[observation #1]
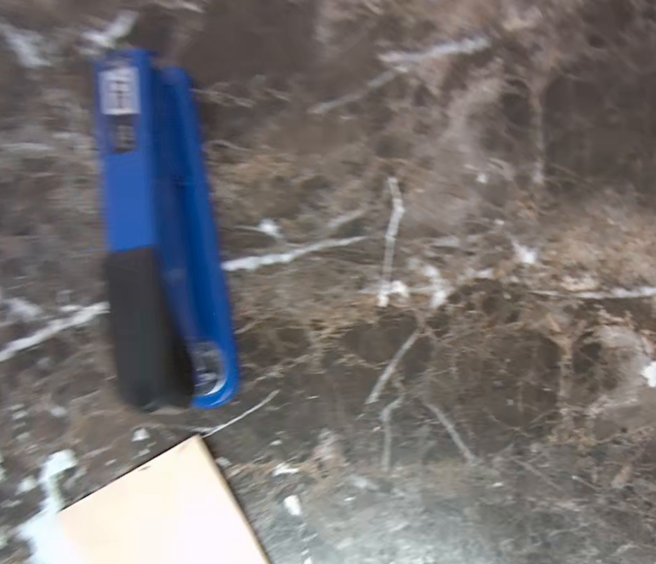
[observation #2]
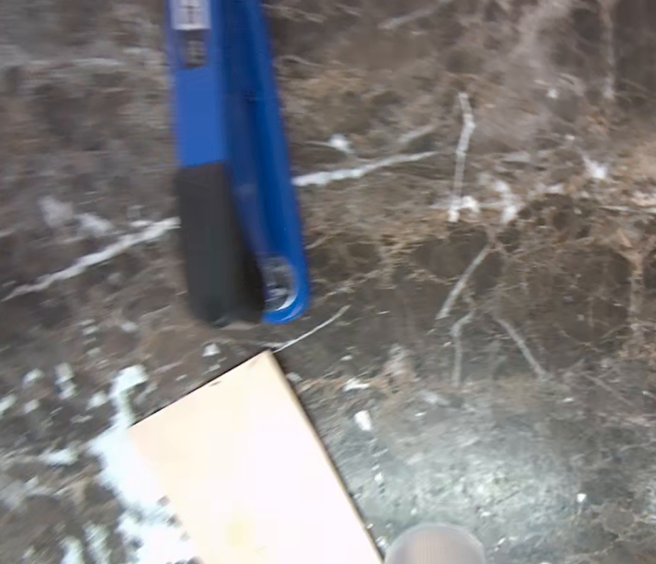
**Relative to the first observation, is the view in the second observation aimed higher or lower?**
Lower.

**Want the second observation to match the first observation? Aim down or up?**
Up.

